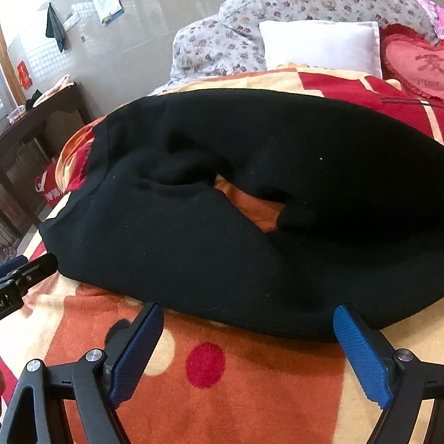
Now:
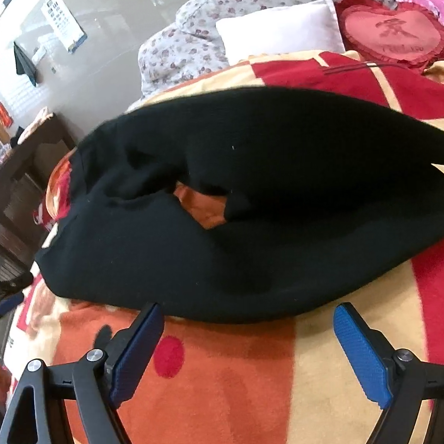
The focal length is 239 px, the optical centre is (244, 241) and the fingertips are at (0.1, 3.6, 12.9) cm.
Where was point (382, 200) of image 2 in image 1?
[428, 236]
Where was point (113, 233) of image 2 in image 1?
[144, 219]
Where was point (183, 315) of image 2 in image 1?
[228, 322]
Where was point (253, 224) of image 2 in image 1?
[306, 237]
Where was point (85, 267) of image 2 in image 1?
[104, 251]
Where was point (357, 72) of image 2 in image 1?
[411, 107]
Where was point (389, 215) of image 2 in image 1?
[434, 251]
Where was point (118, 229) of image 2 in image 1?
[151, 215]
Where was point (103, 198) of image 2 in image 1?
[132, 178]
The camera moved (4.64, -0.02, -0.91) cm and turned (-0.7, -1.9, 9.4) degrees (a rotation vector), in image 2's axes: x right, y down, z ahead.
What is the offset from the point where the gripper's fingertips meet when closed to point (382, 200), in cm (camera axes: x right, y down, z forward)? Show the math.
Same point in image 1: (428, 236)
Lens distortion: too large to triangulate
Estimated depth ≈ 15.4 cm
Right of the camera ≈ 10.2 cm
Down from the camera ≈ -3.0 cm
Offset = (right, down, depth) - fingertips = (10.2, -3.0, 15.4) - (0.1, 3.6, 12.9) = (10.1, -6.6, 2.5) cm
Between the fingers? no
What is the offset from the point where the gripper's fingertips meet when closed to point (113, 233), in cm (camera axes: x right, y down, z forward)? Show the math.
Same point in image 1: (144, 219)
Lens distortion: too large to triangulate
Estimated depth ≈ 21.9 cm
Right of the camera ≈ -13.4 cm
Down from the camera ≈ -0.8 cm
Offset = (right, down, depth) - fingertips = (-13.4, -0.8, 21.9) - (0.1, 3.6, 12.9) = (-13.5, -4.4, 9.0) cm
Between the fingers? no
